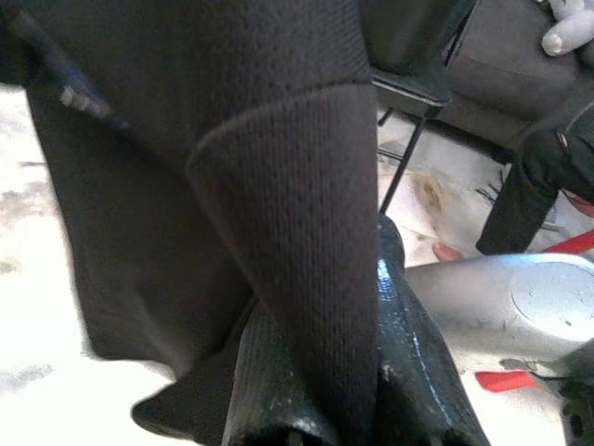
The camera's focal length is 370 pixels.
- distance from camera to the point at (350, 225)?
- Approximately 83 mm
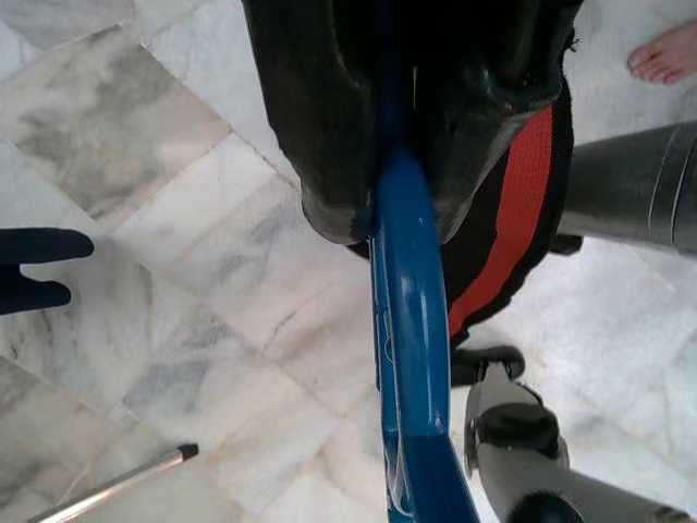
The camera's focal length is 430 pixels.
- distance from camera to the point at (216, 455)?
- Approximately 833 mm
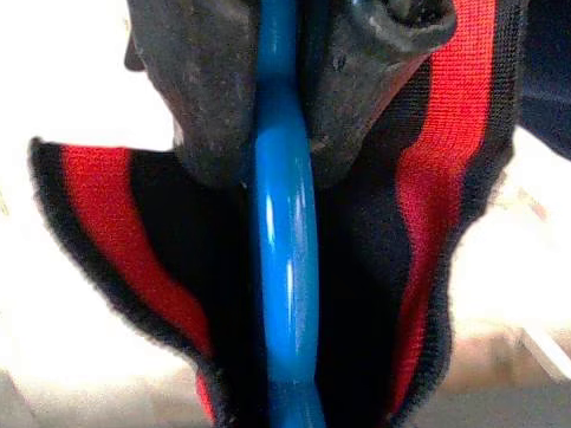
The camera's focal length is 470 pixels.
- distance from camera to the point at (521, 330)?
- Approximately 1128 mm
